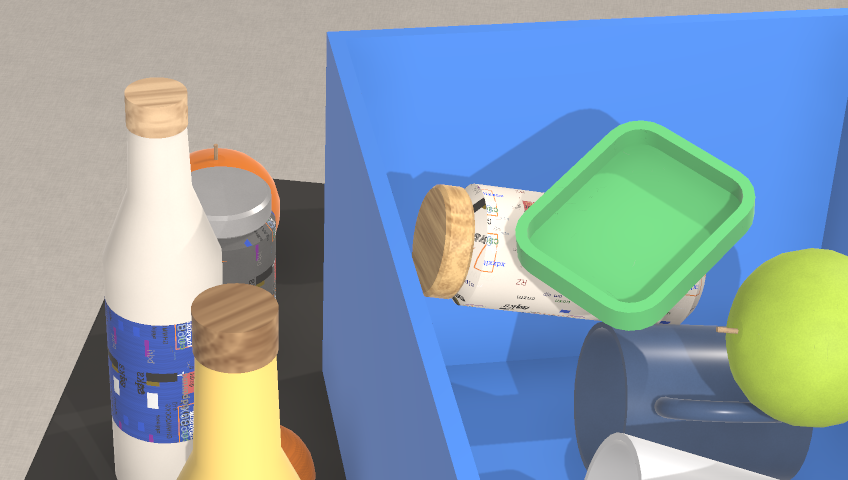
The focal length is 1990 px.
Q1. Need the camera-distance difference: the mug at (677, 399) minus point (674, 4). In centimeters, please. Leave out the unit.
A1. -272.0

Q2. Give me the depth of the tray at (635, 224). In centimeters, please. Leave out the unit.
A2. 97.8

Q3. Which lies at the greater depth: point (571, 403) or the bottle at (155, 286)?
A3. point (571, 403)

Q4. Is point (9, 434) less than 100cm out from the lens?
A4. Nope.

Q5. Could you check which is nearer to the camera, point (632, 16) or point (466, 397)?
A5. point (466, 397)

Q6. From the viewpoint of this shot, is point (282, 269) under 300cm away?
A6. Yep.

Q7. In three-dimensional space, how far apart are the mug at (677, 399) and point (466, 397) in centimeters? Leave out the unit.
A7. 20.3

